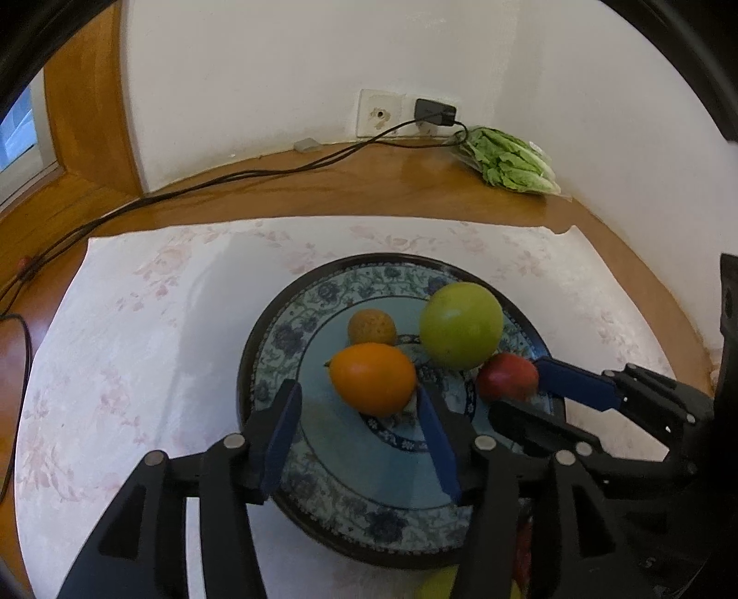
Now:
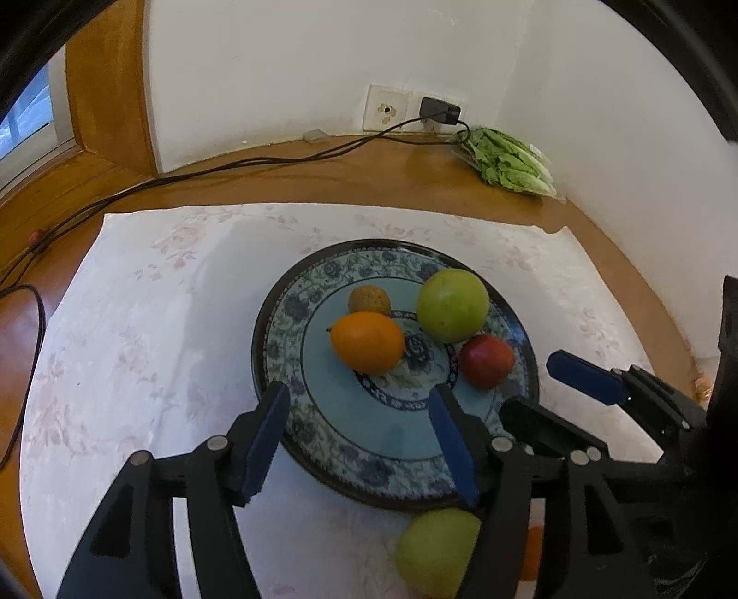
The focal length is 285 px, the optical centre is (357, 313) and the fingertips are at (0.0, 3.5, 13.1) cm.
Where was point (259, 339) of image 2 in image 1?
[246, 380]
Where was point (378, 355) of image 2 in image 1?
[385, 390]
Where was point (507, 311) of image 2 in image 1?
[525, 326]
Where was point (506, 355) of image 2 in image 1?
[529, 375]
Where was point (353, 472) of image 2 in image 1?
[361, 529]
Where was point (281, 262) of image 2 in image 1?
[272, 285]
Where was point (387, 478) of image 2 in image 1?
[400, 532]
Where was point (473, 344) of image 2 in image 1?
[492, 366]
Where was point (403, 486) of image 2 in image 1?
[419, 539]
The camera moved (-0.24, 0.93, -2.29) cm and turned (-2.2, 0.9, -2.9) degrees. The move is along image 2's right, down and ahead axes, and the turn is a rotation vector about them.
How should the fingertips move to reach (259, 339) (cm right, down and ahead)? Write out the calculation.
Same point in image 1: (246, 380)
Lens distortion: too large to triangulate
Depth by eye: about 13.9 cm
Right of the camera: about -5.0 cm
Down from the camera: about 1.3 cm
Offset = (right, down, depth) - fingertips = (-5.0, 1.3, 13.9) - (0.0, 3.5, 13.1) = (-5.0, -2.2, 0.8) cm
Between the fingers? maybe
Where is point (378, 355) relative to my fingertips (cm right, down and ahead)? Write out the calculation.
Same point in image 1: (385, 390)
Lens distortion: too large to triangulate
Depth by eye: about 13.8 cm
Right of the camera = (x - centre x) * depth / focal length = (378 - 357) * 13.8 / 285 = 1.0 cm
Down from the camera = (y - centre y) * depth / focal length = (355 - 313) * 13.8 / 285 = 2.0 cm
Offset = (right, down, depth) - fingertips = (1.0, 2.0, 13.8) - (0.0, 3.5, 13.1) = (1.0, -1.5, 0.7) cm
Between the fingers? maybe
